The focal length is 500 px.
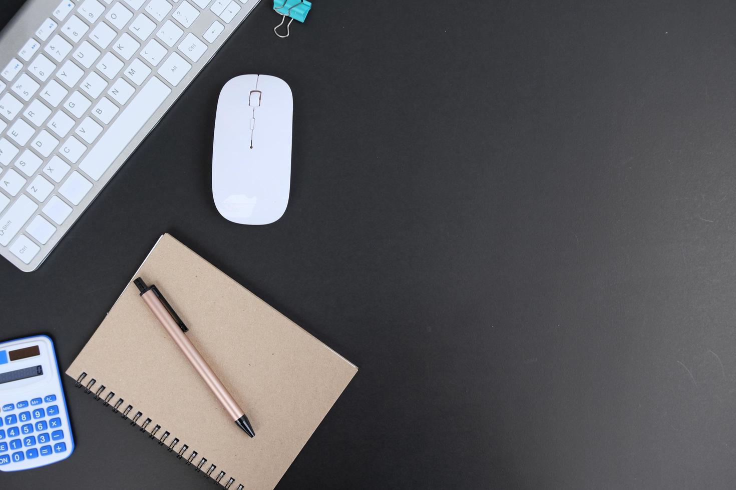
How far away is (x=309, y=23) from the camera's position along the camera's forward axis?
1.98ft

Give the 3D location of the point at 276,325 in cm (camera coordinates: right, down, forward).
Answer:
(-11, 9, 59)

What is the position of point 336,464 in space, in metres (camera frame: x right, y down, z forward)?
(-0.04, 0.26, 0.60)

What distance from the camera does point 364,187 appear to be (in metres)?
0.60

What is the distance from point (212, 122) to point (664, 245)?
560 mm

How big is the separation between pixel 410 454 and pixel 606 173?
412 mm

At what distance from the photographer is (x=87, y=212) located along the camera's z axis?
0.58 m

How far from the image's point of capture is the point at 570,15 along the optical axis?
615mm

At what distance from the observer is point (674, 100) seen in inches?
24.0

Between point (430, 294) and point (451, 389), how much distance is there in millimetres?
115

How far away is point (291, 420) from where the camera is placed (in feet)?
1.91

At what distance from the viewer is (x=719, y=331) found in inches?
24.0

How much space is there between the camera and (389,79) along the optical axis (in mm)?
608

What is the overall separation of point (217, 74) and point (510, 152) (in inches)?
14.2

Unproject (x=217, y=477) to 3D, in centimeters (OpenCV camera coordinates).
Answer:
(-17, 27, 58)

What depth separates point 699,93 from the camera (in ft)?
2.00

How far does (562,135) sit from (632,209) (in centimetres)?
12

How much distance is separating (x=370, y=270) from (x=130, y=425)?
13.0 inches
